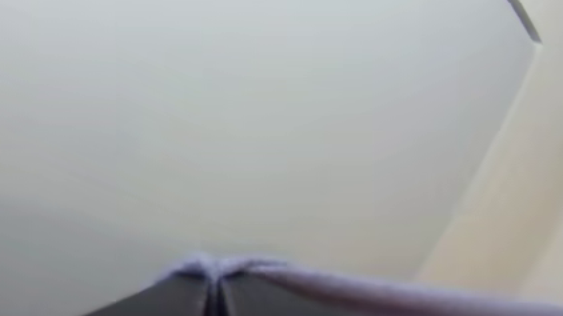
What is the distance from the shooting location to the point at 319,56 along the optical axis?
2.758ft

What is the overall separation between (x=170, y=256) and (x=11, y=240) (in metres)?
0.294

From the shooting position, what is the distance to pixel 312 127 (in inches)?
34.81

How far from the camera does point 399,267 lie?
1203 millimetres

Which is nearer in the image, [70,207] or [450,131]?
[70,207]

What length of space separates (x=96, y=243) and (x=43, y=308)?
6.68 inches

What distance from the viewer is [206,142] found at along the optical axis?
0.778 m

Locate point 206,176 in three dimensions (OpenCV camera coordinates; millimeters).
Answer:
(-132, 33, 802)

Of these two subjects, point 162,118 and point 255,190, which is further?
point 255,190

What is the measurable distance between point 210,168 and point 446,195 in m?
0.708

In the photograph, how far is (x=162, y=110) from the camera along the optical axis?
0.718m

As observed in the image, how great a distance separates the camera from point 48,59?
59.8cm

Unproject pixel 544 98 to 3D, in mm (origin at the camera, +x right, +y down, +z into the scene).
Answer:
(901, -198, 1370)

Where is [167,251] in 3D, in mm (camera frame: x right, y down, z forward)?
(-207, 173, 816)

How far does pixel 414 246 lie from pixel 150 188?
0.761m

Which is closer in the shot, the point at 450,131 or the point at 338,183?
the point at 338,183

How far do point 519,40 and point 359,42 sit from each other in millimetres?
643

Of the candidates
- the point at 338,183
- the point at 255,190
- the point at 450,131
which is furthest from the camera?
the point at 450,131

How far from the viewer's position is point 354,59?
2.901ft

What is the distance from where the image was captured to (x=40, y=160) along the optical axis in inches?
25.22

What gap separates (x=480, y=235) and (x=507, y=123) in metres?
0.373

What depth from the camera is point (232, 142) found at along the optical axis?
31.66 inches

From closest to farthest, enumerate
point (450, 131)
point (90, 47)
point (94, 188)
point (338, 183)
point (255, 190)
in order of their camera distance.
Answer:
point (90, 47) < point (94, 188) < point (255, 190) < point (338, 183) < point (450, 131)
